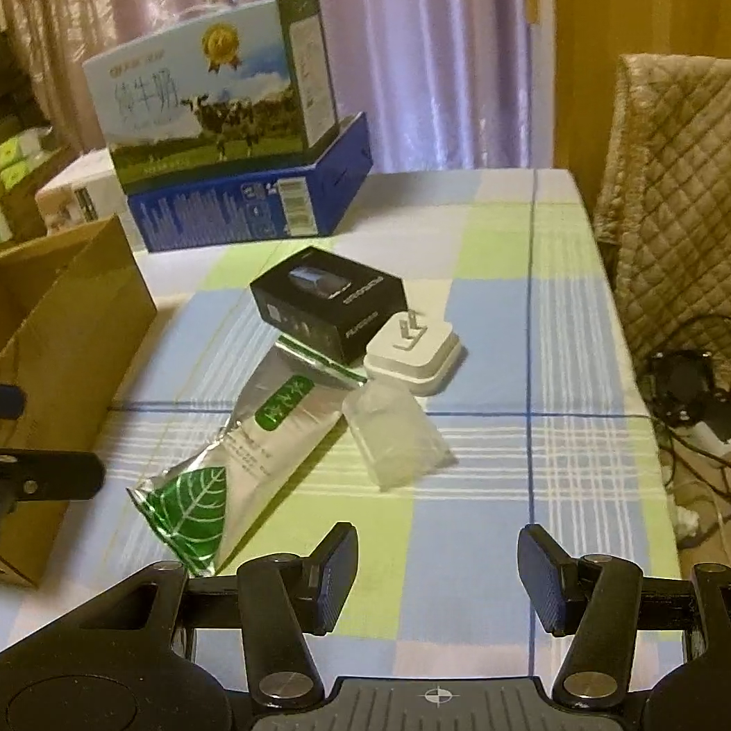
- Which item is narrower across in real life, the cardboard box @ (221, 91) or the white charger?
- The white charger.
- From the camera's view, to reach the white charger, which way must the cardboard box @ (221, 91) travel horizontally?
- Right.
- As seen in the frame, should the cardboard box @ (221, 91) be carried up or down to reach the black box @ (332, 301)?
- Down.
